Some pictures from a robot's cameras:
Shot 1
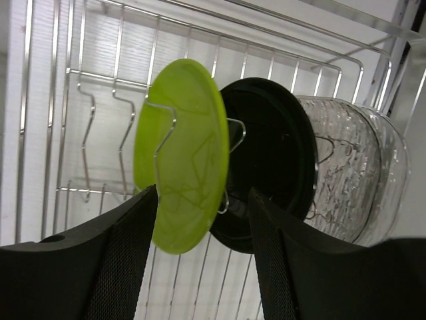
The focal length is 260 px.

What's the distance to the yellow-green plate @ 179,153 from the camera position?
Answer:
198 mm, roughly.
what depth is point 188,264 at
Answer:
The depth is 332 mm.
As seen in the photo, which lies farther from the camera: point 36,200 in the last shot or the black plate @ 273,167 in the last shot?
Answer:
point 36,200 in the last shot
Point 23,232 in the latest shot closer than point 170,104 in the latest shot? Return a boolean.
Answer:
False
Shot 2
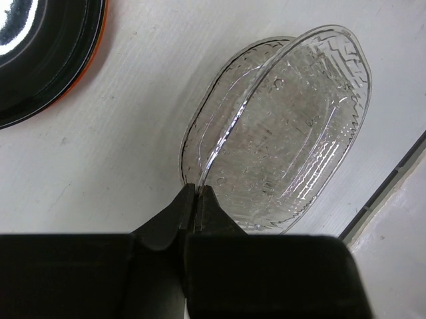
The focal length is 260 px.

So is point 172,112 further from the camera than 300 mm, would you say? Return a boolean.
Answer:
False
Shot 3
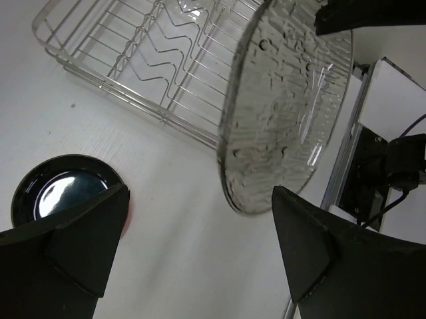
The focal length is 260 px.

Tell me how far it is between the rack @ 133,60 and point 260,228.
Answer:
~377 mm
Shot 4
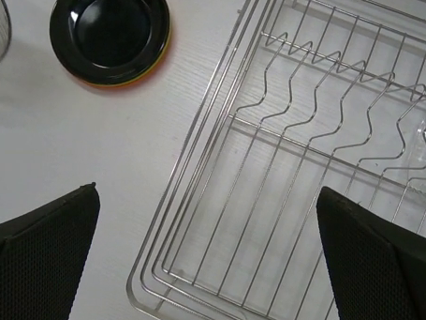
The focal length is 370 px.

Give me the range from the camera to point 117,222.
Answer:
Looks like 455 mm.
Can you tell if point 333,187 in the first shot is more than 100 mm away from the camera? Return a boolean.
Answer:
True
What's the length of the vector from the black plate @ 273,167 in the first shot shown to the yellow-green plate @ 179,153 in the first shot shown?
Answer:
74 mm
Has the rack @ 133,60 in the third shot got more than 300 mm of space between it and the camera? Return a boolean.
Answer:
True
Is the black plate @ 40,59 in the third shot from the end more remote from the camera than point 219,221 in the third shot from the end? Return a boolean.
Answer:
True
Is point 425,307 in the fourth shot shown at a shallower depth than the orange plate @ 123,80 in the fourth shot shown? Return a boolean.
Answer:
True
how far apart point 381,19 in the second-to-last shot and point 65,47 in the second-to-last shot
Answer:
roughly 449 mm
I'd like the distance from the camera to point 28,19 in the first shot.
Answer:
Approximately 226 mm.
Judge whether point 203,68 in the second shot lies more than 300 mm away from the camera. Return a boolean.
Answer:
False
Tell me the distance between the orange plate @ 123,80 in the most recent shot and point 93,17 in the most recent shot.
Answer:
They're about 97 mm apart.
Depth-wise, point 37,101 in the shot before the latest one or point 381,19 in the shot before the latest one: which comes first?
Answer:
Point 381,19 in the shot before the latest one is closest.
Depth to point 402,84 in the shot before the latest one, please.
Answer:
I'd estimate 642 mm.
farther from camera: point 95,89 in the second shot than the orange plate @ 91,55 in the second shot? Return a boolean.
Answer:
True
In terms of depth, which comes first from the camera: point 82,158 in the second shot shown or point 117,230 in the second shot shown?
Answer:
point 82,158 in the second shot shown
